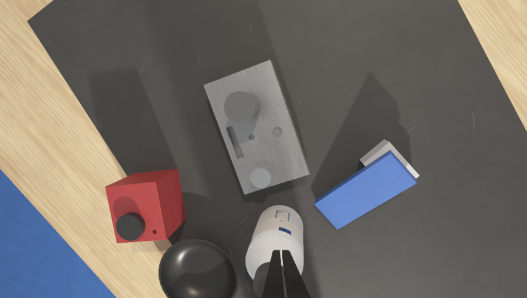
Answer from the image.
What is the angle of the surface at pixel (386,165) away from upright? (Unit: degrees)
72 deg.

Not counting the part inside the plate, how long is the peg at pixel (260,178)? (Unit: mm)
21 millimetres.

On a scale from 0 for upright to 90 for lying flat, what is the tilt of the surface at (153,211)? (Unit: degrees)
90 deg.

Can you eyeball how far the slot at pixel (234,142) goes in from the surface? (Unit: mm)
10 millimetres.

